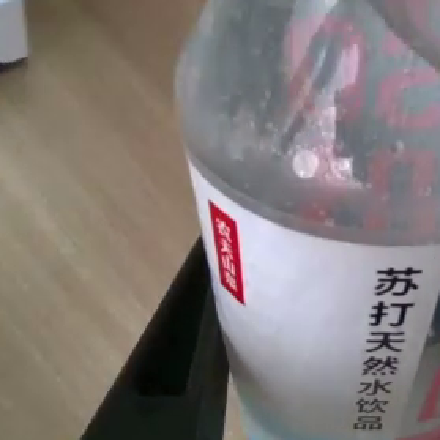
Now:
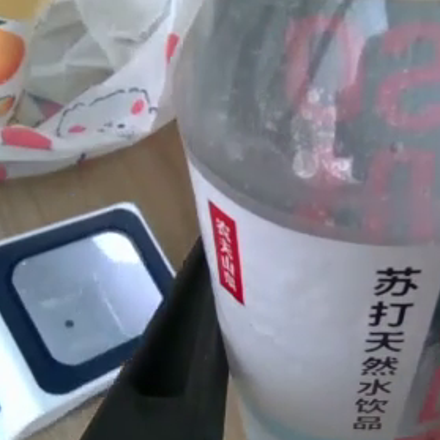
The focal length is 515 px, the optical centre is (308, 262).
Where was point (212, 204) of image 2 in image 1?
on the gripper
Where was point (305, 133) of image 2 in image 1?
moved
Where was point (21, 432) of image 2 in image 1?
out of view
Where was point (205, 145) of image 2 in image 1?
on the gripper
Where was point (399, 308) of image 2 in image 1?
on the gripper
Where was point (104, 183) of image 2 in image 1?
out of view
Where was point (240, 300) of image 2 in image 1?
on the gripper
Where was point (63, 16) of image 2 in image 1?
out of view
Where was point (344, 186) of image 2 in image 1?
moved
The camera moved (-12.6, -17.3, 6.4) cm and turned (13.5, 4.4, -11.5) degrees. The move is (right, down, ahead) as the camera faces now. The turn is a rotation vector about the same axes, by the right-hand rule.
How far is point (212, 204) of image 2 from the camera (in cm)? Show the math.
In image 1: it moves with the camera, so can't triangulate
Estimated depth ~ 6.9 cm
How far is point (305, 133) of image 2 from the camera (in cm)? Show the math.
In image 1: it moved, so can't triangulate
Estimated depth ~ 6.1 cm
